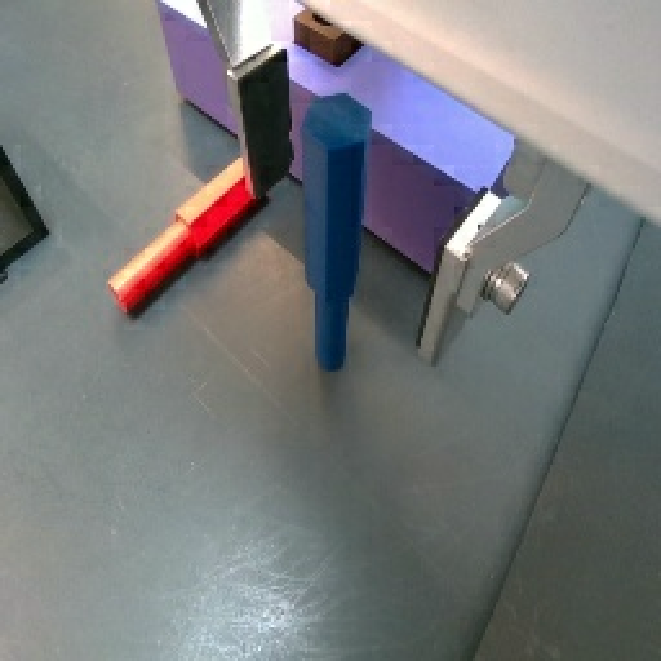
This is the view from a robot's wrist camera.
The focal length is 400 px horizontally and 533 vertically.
For the spot at 520,32 versus the spot at 427,615, closer to the camera is the spot at 520,32.
The spot at 486,455 sits 7 inches from the camera.
Relative to the camera, the spot at 411,215 sits at a depth of 8 inches.
For the spot at 458,45 versus the spot at 71,610, the deeper object is the spot at 71,610.
A straight line from the spot at 486,455 to the spot at 411,215 would be 4 inches long.
The depth of the spot at 287,416 is 7 inches.
